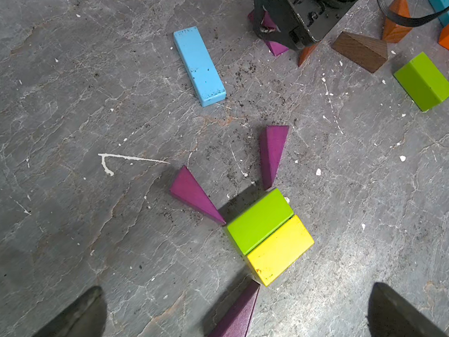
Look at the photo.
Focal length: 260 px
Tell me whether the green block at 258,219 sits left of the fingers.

No.

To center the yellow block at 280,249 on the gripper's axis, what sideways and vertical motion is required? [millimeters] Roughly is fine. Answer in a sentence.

You'd move 39 millimeters right and 90 millimeters down.

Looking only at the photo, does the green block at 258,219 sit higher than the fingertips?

Yes.

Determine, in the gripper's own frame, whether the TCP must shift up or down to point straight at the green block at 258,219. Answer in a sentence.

Go down.

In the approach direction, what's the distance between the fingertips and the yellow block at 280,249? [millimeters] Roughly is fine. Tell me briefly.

112 millimeters more.

